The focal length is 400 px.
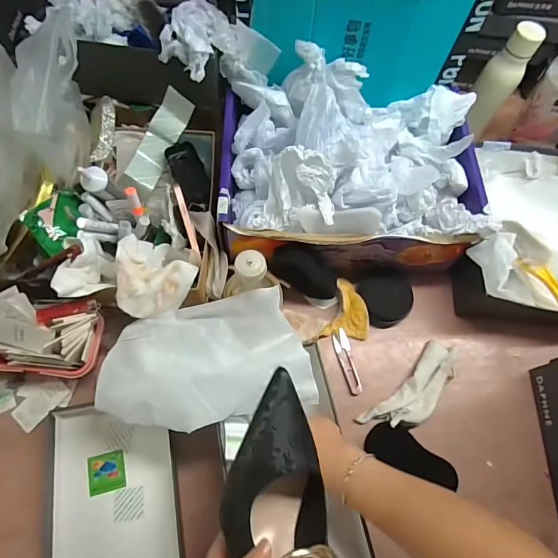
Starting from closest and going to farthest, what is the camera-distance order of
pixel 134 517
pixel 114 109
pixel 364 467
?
pixel 364 467, pixel 134 517, pixel 114 109

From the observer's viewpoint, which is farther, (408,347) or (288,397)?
(408,347)

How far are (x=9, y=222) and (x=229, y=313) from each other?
327 mm

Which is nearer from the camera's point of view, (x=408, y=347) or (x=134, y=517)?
(x=134, y=517)

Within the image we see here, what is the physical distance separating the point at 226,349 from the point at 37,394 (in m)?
0.30

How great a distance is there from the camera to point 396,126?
0.61 m

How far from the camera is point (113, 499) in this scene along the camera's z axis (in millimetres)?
542

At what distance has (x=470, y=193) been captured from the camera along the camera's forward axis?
0.61 m

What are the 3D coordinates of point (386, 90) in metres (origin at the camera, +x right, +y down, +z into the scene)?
(0.176, -0.311, 0.654)

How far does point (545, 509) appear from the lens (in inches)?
22.38

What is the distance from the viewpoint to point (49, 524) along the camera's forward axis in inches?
19.97

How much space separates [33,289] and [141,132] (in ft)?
1.02

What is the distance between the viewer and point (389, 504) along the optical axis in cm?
36.1

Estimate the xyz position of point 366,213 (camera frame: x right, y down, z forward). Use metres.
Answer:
(0.118, -0.088, 0.535)

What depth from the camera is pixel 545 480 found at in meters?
0.58

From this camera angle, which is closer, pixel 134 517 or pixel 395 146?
pixel 134 517

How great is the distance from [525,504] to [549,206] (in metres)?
0.49

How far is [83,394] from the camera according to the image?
1.970 ft

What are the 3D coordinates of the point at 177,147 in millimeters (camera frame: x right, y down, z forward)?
(-170, -220, 666)

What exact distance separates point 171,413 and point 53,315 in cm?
22.7

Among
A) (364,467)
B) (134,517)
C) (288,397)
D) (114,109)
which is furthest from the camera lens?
(114,109)

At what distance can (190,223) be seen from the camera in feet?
1.99

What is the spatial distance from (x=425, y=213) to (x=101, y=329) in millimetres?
522
